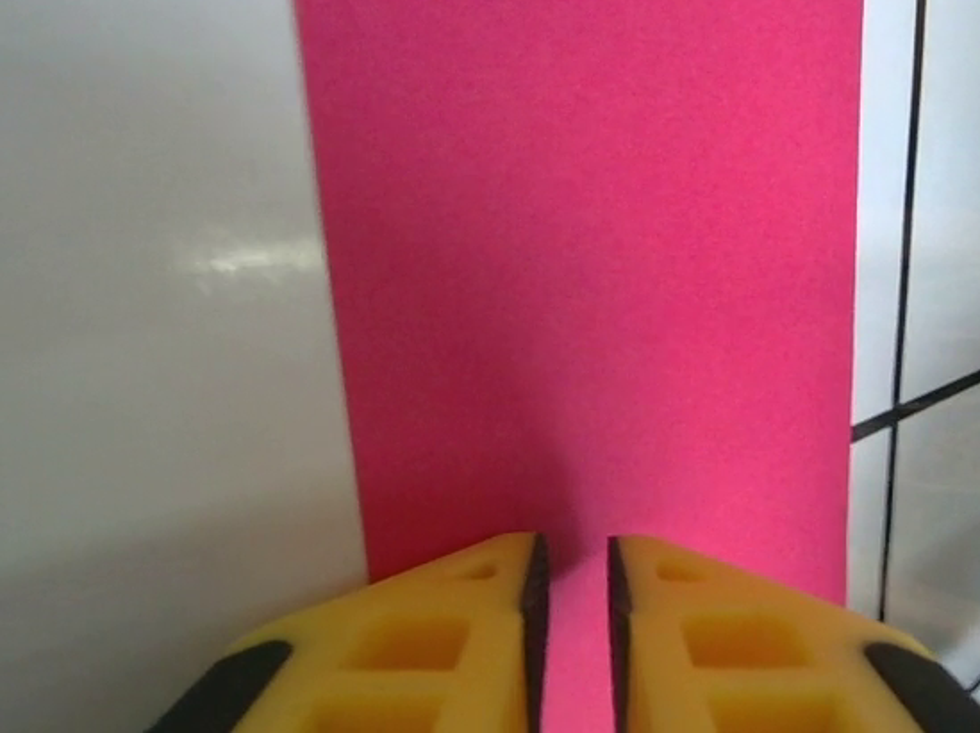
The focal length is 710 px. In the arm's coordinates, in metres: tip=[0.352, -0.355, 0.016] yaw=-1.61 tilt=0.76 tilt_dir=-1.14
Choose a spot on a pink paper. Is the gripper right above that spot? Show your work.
Pink paper: pixel (584, 90)
Where the gripper would land: (554, 552)
Offset right in the image: about 0.004 m
Offset up in the image: about 0.062 m
Image right, in the arm's axes = (cos(yaw), sin(yaw)) = (cos(-1.61), sin(-1.61)) = (-0.039, -0.999)
Image up, in the arm's axes = (-sin(yaw), cos(yaw)) = (0.999, -0.039)
Move = offset right * image right + offset up * image up = 0.004 * (-0.039, -0.999) + 0.062 * (0.999, -0.039) = (0.062, -0.006) m
Goal = tip + move = (0.352, -0.355) + (0.062, -0.006) = (0.414, -0.361) m
Distance to move = sqrt(0.062^2 + (-0.006)^2) = 0.062 m
Lined up (within 0.02 m)? 0.062 >= 0.02, so no
